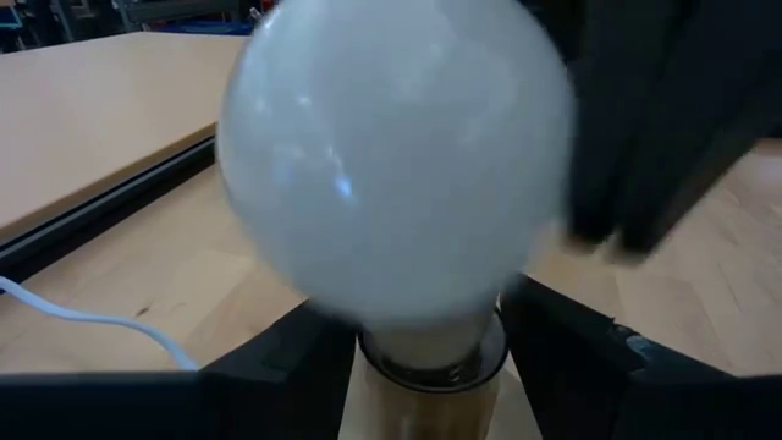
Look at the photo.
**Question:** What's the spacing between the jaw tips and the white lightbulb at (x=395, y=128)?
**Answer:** 6.6 centimeters

